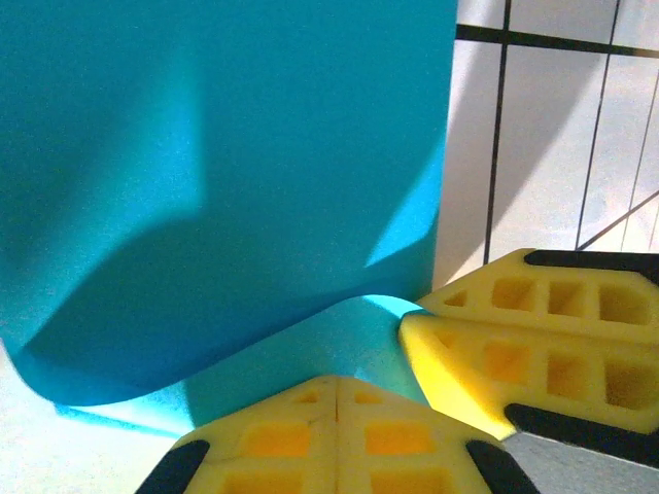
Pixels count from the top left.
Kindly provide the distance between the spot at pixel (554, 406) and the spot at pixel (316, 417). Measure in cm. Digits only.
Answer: 5.1
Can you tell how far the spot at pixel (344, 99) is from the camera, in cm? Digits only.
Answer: 8.7
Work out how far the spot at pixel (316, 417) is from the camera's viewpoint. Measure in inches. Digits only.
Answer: 2.8
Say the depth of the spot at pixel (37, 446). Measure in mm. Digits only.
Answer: 63
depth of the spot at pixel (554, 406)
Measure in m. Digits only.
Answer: 0.084
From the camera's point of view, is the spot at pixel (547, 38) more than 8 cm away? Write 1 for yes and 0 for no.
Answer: 1
